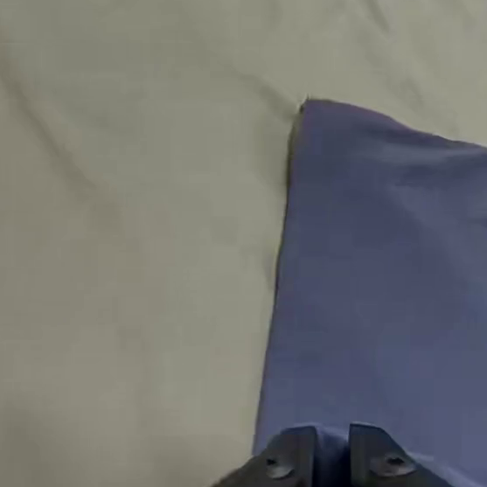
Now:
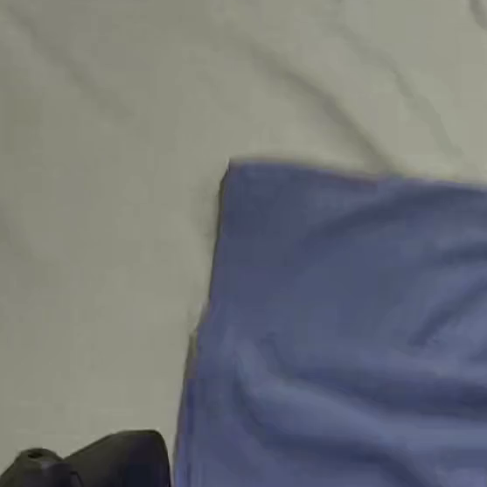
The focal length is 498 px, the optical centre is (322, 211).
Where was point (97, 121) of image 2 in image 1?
[74, 215]
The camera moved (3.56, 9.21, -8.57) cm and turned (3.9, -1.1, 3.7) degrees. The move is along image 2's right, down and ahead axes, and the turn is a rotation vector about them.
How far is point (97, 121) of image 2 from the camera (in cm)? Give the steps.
Same point in image 1: (74, 215)
Lens distortion: too large to triangulate
Depth: about 33.1 cm
